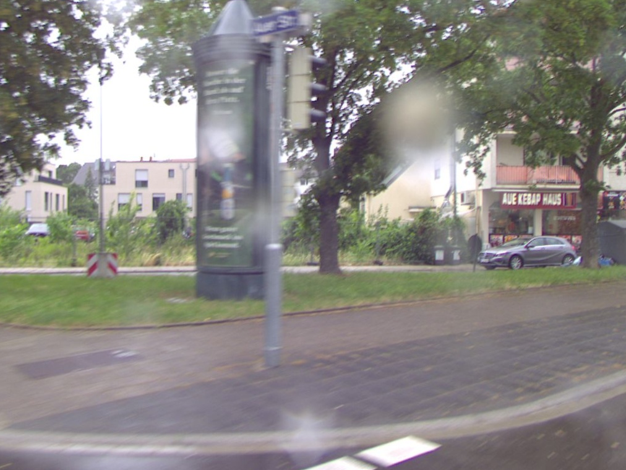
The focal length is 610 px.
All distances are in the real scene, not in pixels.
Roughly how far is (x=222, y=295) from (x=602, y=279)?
10.4 meters

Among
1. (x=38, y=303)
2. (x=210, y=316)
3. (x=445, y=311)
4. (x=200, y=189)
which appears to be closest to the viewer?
(x=210, y=316)

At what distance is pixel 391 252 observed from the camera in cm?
3185

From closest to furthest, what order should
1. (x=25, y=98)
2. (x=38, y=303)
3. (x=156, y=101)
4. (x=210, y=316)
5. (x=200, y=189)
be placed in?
(x=210, y=316) < (x=38, y=303) < (x=200, y=189) < (x=25, y=98) < (x=156, y=101)

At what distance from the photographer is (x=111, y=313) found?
8229mm

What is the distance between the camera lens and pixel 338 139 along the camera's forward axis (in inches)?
580

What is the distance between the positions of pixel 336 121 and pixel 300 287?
222 inches

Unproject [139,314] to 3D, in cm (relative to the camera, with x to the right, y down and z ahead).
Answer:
(-234, 104, 809)

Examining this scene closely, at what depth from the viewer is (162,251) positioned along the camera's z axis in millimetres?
25916

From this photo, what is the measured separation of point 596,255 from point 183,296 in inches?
555

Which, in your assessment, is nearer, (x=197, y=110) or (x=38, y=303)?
(x=38, y=303)

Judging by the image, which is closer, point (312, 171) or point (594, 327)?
point (594, 327)

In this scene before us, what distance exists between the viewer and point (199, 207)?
1077 centimetres

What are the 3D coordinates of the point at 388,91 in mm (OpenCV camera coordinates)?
(1703, -3196, 14521)

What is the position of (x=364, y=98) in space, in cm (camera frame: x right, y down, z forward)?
(136, -354, 1683)

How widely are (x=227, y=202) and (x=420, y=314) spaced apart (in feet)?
11.7

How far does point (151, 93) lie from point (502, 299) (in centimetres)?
933

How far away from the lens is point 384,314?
9.54 m

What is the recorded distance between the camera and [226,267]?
10260 mm

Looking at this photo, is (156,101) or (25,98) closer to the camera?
(25,98)

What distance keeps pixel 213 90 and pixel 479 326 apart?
554cm

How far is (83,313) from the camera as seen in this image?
8.24 meters

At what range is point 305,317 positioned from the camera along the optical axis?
29.2 feet
